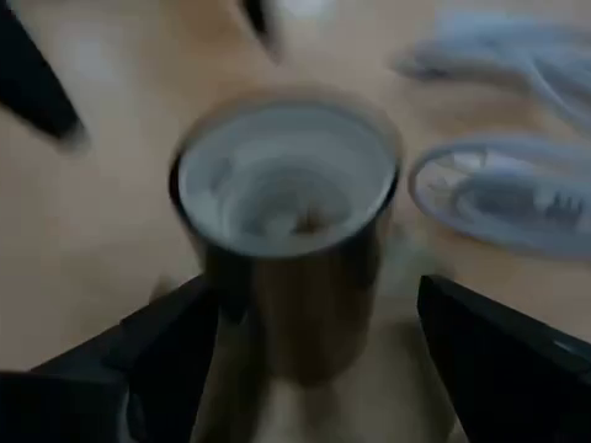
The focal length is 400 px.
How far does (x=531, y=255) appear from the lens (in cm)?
14.9

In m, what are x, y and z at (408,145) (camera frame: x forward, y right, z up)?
(0.193, 0.053, 0.036)

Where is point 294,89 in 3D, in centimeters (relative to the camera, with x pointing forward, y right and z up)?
(23.0, 0.0, 7.5)

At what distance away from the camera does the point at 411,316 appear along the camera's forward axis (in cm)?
13.6

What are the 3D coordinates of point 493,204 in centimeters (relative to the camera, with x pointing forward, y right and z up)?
(16.4, 8.0, 0.7)

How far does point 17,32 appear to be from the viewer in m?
0.088

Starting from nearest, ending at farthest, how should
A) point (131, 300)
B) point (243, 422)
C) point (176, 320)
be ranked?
point (176, 320) < point (243, 422) < point (131, 300)

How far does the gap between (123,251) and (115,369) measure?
0.372 feet

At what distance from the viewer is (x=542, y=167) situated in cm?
17.4

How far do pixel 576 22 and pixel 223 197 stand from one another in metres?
0.280

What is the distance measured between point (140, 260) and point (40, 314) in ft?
0.134

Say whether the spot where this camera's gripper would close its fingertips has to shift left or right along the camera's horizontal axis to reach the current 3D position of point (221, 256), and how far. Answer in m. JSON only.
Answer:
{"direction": "left", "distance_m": 0.023}

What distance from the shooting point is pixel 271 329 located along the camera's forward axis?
0.101 m

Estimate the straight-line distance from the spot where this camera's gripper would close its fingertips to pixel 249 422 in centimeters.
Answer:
4.6

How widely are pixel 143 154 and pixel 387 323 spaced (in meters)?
0.144

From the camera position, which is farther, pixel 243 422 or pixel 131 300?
pixel 131 300

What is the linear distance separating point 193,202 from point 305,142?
1.03 inches

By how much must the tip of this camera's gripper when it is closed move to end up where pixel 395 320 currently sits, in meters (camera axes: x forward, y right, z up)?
(0.027, 0.026, -0.014)

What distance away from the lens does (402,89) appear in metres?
0.222

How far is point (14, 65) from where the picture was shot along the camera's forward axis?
88 millimetres

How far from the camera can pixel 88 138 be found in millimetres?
214

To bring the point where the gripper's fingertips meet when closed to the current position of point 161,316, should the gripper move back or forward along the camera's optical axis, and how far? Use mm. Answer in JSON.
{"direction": "back", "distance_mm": 31}

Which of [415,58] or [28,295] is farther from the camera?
[415,58]

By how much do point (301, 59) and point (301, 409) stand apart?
204 millimetres

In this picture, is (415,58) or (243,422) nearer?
(243,422)

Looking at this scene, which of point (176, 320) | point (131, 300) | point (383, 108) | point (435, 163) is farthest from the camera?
point (383, 108)

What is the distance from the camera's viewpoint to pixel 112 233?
17.0 cm
